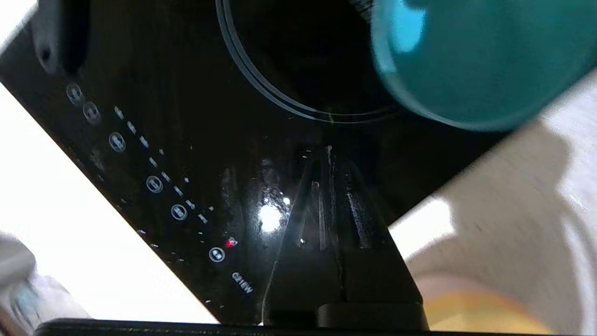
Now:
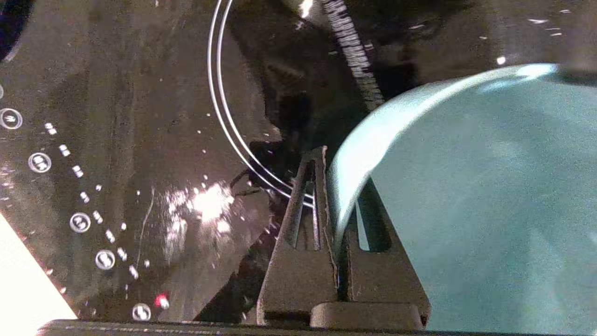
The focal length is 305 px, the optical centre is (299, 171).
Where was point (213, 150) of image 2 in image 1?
[244, 96]
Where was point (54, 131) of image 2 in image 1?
[120, 112]
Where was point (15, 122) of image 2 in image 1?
[93, 112]
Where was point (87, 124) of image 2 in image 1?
[143, 101]
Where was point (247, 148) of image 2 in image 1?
[272, 87]
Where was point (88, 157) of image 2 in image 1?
[149, 127]
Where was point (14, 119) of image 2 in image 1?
[92, 110]
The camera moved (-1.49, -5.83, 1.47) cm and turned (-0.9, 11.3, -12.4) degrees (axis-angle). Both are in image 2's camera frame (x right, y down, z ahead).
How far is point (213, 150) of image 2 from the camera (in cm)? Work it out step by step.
In image 1: (244, 96)
Lens distortion: small
Without the rotation = (244, 96) rotated by (0.9, -11.3, 12.4) degrees = (198, 69)
Disparity in y = 69 - 150 = -81 px
Pixels from centre = 69 - 171 = -102 px
Depth = (focal length × move down - pixels from centre × move ahead) / disparity = (305 × (-5.83) - (-102) × 1.47) / (-81) = (-1778.15 - (-149.94)) / (-81) = -1628.21 / (-81) = 20.1 cm
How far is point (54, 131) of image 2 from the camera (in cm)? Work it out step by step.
In image 1: (120, 112)
Lens distortion: small
Without the rotation = (120, 112) rotated by (0.9, -11.3, 12.4) degrees = (48, 48)
Disparity in y = 48 - 131 = -83 px
Pixels from centre = 48 - 171 = -123 px
Depth = (focal length × move down - pixels from centre × move ahead) / disparity = (305 × (-5.83) - (-123) × 1.47) / (-83) = (-1778.15 - (-180.81)) / (-83) = -1597.34 / (-83) = 19.2 cm
